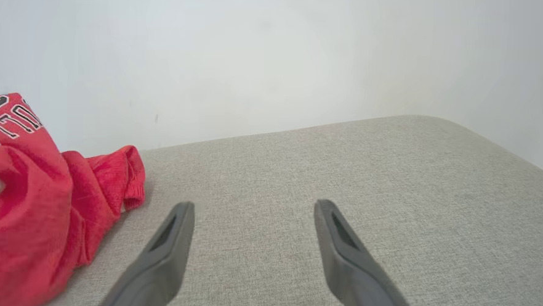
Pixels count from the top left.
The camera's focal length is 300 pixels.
### At what distance from the camera does point (x=250, y=234) appear, in centimeters?
23.9 cm

### please estimate depth for the garment at (x=6, y=202)
Use centimeters.
18.0 cm

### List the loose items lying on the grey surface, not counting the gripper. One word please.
Cloth

### So how far is the garment at (x=6, y=202) from point (x=537, y=16), in centimeters?
82.5 cm

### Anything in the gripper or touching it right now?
No, nothing

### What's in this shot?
Two dark gripper fingers over a grey fabric-like surface, with crumpled red cloth at the left and a pale wall behind.

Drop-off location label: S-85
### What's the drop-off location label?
S-85

